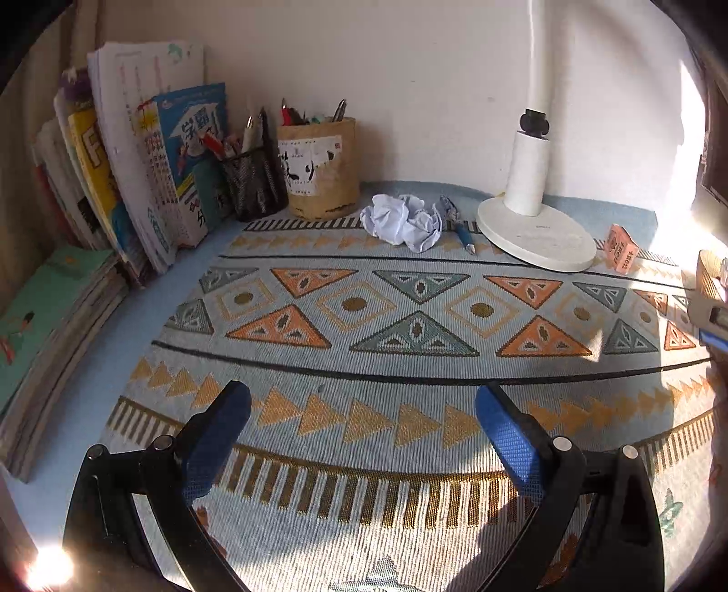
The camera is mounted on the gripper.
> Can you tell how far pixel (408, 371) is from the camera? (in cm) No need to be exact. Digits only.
17
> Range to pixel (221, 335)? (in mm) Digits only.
203
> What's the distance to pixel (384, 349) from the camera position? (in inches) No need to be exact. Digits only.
7
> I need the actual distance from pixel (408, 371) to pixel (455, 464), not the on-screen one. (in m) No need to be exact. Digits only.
0.07
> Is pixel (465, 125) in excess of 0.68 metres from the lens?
Nope
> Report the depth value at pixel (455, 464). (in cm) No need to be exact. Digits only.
12
